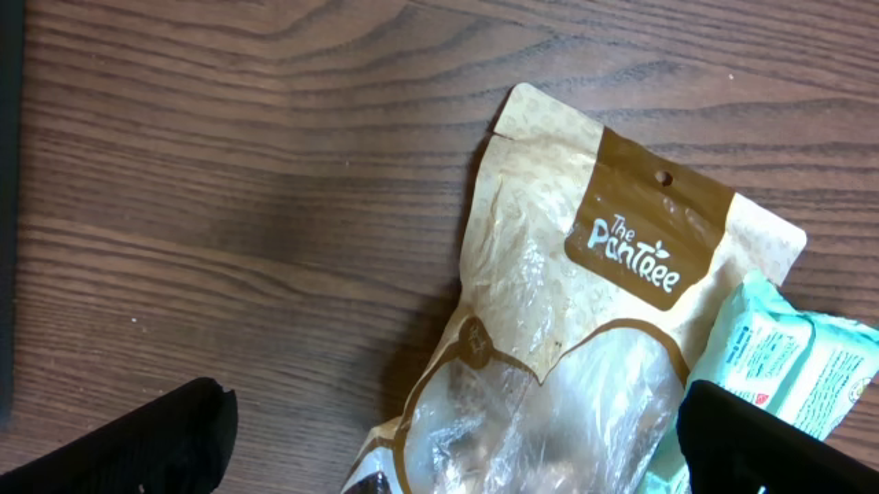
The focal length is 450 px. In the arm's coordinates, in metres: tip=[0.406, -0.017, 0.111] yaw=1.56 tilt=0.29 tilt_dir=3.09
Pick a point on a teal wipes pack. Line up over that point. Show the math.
Teal wipes pack: pixel (789, 357)
Where the gripper would land: (437, 278)
Offset right in the picture ≈ 0.144 m
Offset up in the picture ≈ -0.023 m
Picture right, in the arm's axes = (cos(yaw), sin(yaw)) = (cos(1.56), sin(1.56)) = (0.011, 1.000)
Picture up, in the arm's axes = (-sin(yaw), cos(yaw)) = (-1.000, 0.011)
Move = offset right × picture right + offset up × picture up = 0.144 × (0.011, 1.000) + (-0.023) × (-1.000, 0.011) = (0.025, 0.144) m
Target = tip + move = (0.406, -0.017) + (0.025, 0.144) = (0.431, 0.127) m
Length of the move = √(0.025² + 0.144²) = 0.146 m
Lined up to begin with (within 0.02 m)? 0.146 ≥ 0.02, so no
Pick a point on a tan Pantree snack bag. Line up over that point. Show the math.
Tan Pantree snack bag: pixel (614, 242)
Where the gripper would land: (437, 278)
Offset right in the picture ≈ 0.073 m
Offset up in the picture ≈ 0.022 m
Picture right, in the arm's axes = (cos(yaw), sin(yaw)) = (cos(1.56), sin(1.56)) = (0.011, 1.000)
Picture up, in the arm's axes = (-sin(yaw), cos(yaw)) = (-1.000, 0.011)
Move = offset right × picture right + offset up × picture up = 0.073 × (0.011, 1.000) + 0.022 × (-1.000, 0.011) = (-0.021, 0.073) m
Target = tip + move = (0.406, -0.017) + (-0.021, 0.073) = (0.385, 0.056) m
Length of the move = √((-0.021)² + 0.073²) = 0.076 m
Lined up to begin with (within 0.02 m)? 0.076 ≥ 0.02, so no
